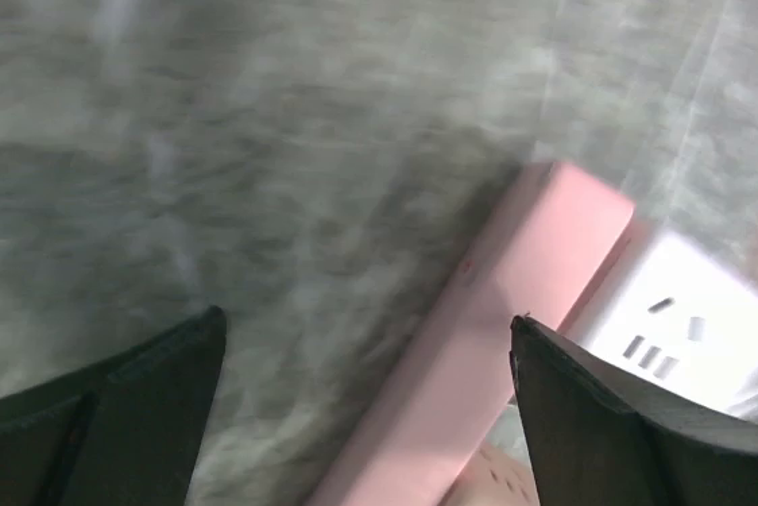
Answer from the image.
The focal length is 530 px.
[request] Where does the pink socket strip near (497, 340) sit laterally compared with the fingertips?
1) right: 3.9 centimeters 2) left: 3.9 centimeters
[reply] 1
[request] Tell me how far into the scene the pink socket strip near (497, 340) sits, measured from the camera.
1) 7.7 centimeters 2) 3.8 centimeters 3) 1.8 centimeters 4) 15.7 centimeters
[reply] 4
